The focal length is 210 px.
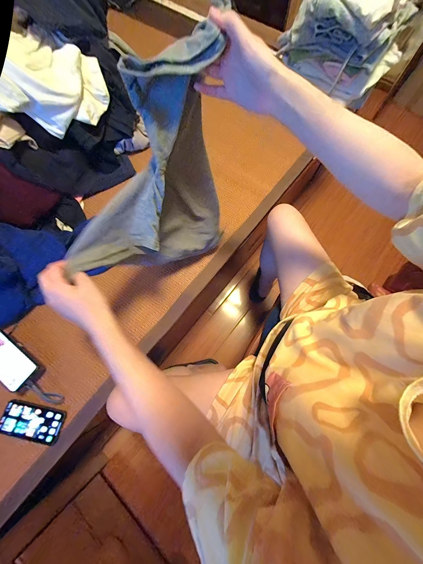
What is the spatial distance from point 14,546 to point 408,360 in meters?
0.906

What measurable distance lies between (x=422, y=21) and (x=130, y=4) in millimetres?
1914

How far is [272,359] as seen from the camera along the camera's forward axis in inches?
14.12

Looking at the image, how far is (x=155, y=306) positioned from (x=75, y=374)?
29.5 centimetres

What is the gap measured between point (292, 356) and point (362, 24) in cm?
79.3

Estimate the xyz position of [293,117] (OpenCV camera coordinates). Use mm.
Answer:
(121, -240, 292)

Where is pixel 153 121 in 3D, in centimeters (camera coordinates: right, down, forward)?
(-8.5, -23.9, 30.5)

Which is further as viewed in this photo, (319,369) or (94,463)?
(94,463)

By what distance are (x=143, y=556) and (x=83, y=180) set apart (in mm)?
1235

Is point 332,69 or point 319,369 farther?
point 332,69

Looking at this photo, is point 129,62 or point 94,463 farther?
point 94,463

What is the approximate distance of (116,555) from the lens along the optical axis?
635mm

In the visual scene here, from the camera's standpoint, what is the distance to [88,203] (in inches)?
28.37

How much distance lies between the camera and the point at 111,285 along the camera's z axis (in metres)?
0.649

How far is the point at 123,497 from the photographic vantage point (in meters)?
0.834

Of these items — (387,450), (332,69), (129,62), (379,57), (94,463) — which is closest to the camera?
(387,450)

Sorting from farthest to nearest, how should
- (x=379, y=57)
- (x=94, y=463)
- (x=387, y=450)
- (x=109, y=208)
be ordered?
(x=94, y=463)
(x=379, y=57)
(x=109, y=208)
(x=387, y=450)

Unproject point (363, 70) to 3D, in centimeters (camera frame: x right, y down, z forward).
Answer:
(43.0, -59.7, 55.4)

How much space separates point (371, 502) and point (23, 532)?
0.850 metres

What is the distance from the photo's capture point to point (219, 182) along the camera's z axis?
72.5cm

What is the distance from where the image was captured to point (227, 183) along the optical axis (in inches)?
28.57

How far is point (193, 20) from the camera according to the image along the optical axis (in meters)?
0.981

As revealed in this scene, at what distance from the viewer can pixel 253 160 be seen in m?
0.725
